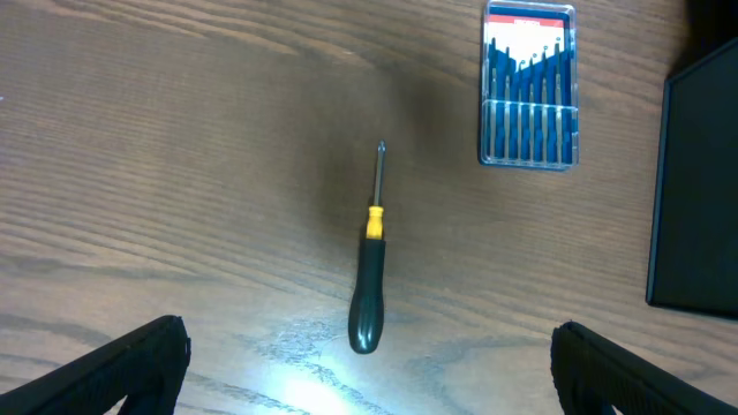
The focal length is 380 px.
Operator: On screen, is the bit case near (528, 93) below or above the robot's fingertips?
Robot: above
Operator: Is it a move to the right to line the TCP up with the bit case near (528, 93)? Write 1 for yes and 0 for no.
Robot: 1
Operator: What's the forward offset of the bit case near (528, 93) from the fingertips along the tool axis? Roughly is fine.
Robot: 22cm
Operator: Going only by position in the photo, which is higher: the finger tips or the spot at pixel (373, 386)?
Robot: the finger tips
